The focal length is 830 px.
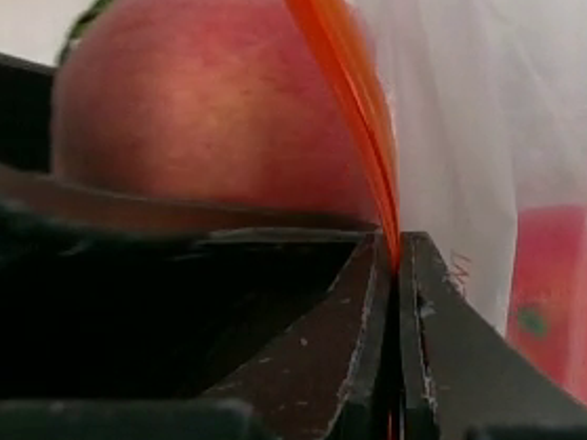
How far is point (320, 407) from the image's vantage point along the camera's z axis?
0.252 feet

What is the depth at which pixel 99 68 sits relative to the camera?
5.84 inches

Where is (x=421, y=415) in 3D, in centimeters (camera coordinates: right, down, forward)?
(1.1, 1.7, 7.4)

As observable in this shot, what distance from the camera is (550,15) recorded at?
0.959 feet

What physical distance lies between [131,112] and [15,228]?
0.050 metres

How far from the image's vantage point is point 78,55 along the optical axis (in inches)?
6.13

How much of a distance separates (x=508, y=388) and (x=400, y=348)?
0.060ft

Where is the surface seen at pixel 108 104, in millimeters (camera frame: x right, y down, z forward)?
(-31, -20, 145)

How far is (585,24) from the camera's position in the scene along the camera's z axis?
286mm

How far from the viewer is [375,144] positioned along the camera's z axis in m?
0.130

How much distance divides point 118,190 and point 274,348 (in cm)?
5.7

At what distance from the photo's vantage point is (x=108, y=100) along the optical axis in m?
0.145

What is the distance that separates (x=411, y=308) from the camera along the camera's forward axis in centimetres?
10.6

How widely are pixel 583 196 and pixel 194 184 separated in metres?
0.180

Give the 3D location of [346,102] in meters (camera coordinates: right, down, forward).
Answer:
(0.008, -0.019, 0.131)

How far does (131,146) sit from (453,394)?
0.079 metres

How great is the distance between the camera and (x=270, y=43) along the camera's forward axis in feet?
0.465
